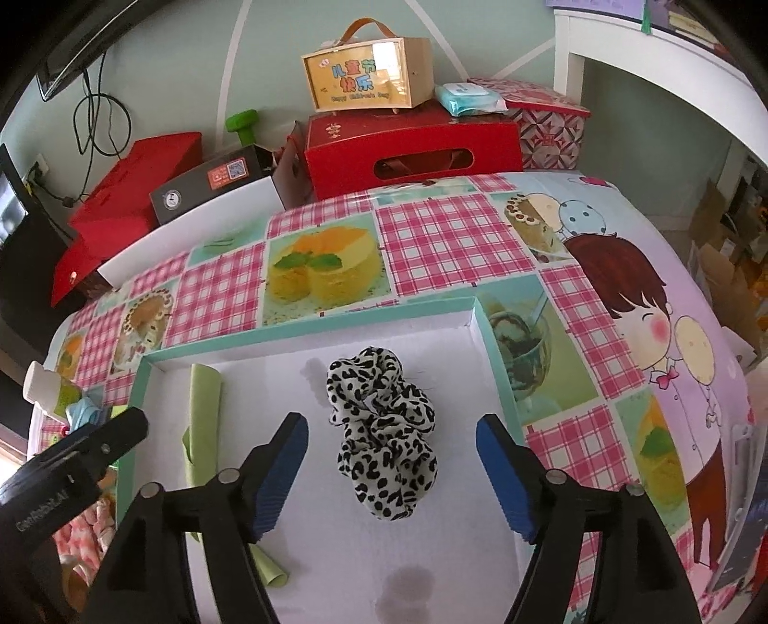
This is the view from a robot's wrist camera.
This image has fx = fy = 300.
A grasp on the leopard-print scrunchie requires a jaw opening of about 4.6 cm.
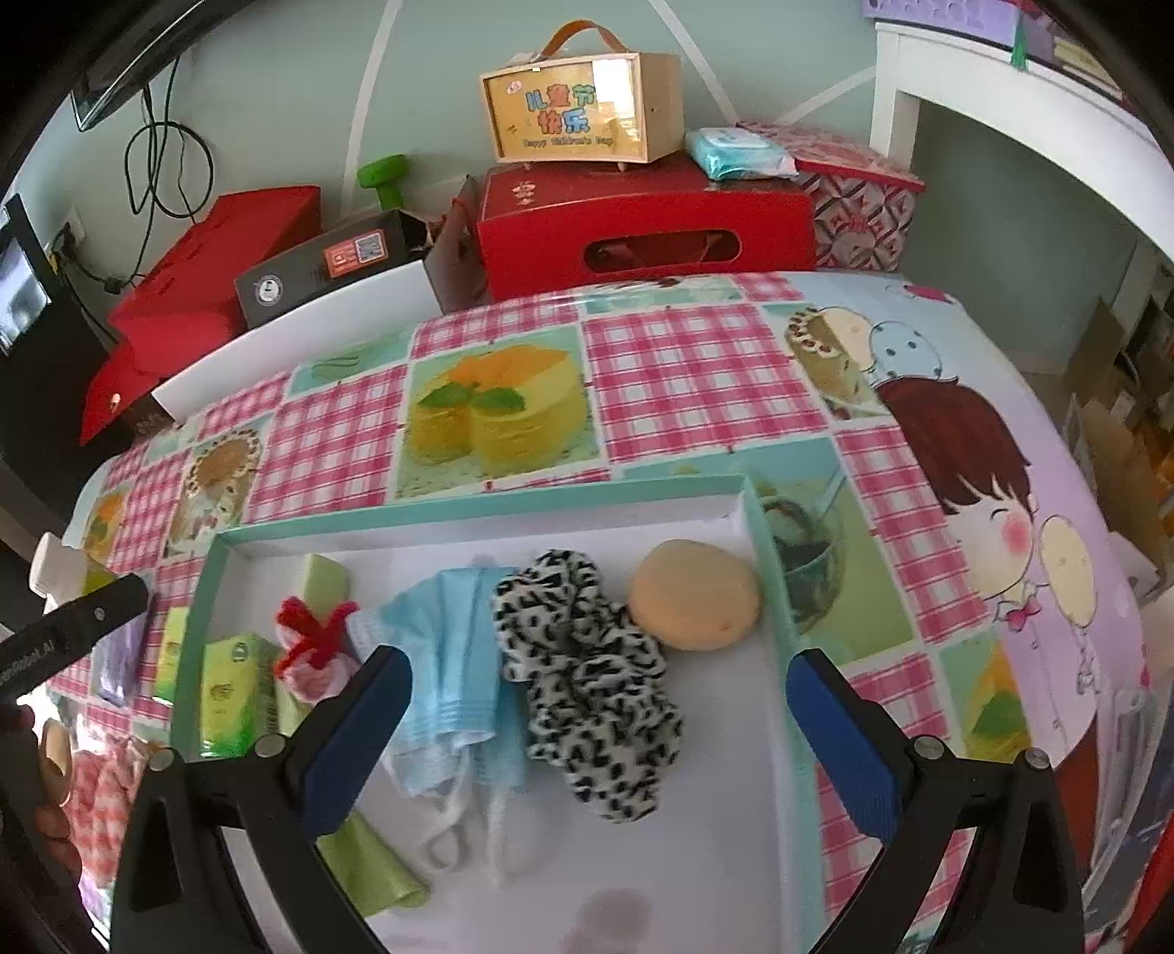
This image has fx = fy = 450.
A grasp on the tan bun-shaped soft ball seen at (x=695, y=597) requires a jaw opening of about 4.7 cm.
